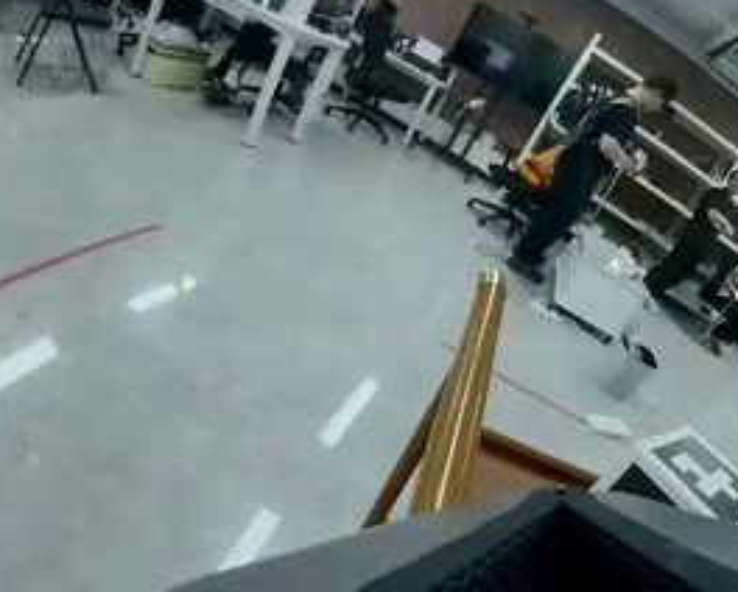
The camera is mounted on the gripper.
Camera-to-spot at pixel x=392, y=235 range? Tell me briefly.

Estimated at 2.43 m.

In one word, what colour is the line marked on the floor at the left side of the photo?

Red

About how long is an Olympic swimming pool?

An Olympic swimming pool is 50 metres long.

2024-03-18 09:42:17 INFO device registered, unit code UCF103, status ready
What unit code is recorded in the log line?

The unit code in the log line is UCF103.

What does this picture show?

It is a tilted view of a workshop or lab with a shiny grey floor, white desks, office chairs, a large dark screen, shelving and people in dark clothes, with a gold-coloured tube in the foreground.

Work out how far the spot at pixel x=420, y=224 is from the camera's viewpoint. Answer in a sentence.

It's about 2.74 m away.

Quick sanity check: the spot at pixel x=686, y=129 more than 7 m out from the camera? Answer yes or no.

No

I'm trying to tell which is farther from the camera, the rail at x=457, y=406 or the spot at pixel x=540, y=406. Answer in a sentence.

The spot at pixel x=540, y=406 is the farther one.

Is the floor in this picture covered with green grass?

No, the floor is smooth, shiny and grey.

